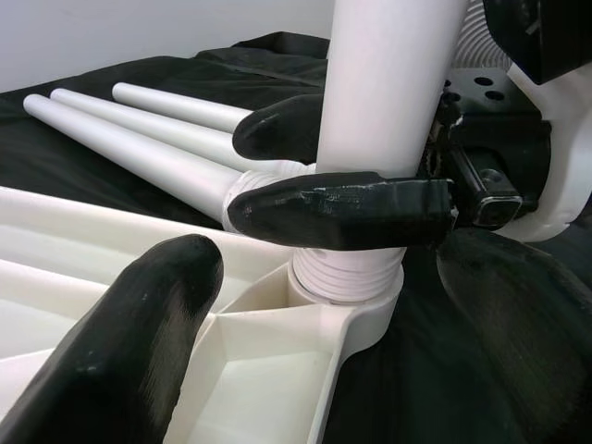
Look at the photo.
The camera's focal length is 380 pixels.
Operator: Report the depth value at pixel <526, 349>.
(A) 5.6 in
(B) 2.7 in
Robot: (B) 2.7 in
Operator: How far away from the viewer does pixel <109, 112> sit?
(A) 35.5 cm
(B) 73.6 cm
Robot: (A) 35.5 cm
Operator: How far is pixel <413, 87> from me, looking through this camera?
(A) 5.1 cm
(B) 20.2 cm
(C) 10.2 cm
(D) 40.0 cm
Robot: (C) 10.2 cm
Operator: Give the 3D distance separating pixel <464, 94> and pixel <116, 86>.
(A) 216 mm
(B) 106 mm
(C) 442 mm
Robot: (C) 442 mm
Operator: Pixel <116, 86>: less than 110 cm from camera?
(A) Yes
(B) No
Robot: (A) Yes
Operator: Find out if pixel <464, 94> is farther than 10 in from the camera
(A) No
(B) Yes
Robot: (A) No
